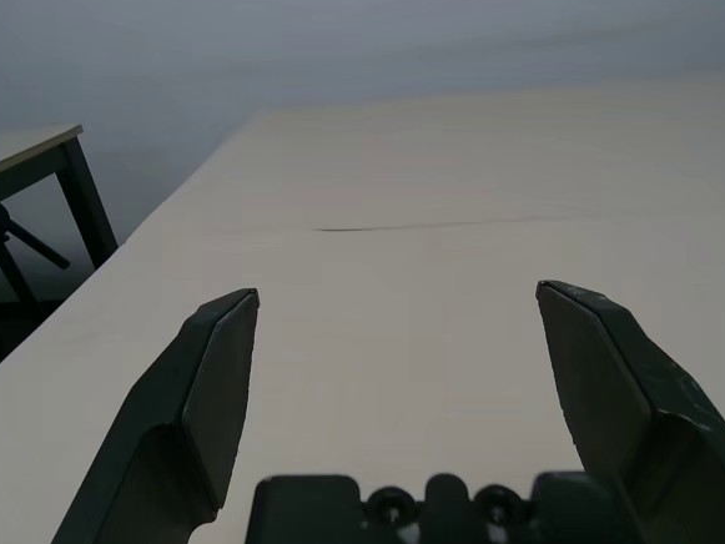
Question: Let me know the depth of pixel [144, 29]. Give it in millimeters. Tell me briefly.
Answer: The camera is separated from pixel [144, 29] by 1005 mm.

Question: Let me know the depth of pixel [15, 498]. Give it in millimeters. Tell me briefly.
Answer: The camera is separated from pixel [15, 498] by 222 mm.

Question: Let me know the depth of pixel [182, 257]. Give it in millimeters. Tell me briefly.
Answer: The camera is separated from pixel [182, 257] by 436 mm.

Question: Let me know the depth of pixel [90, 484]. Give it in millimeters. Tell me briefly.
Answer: The camera is separated from pixel [90, 484] by 69 mm.

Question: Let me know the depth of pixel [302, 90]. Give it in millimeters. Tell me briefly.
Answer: The camera is separated from pixel [302, 90] by 1004 mm.

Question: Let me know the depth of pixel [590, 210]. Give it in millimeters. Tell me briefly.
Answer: The camera is separated from pixel [590, 210] by 436 mm.

